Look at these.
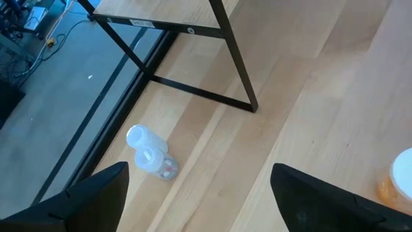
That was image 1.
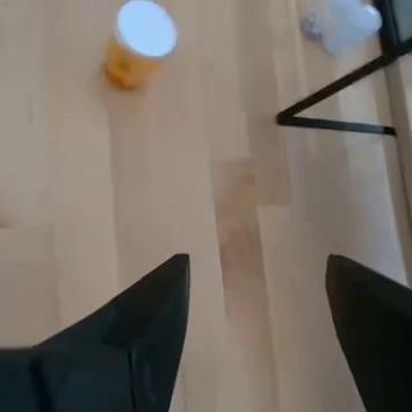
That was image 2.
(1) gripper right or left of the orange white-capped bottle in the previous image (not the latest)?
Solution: left
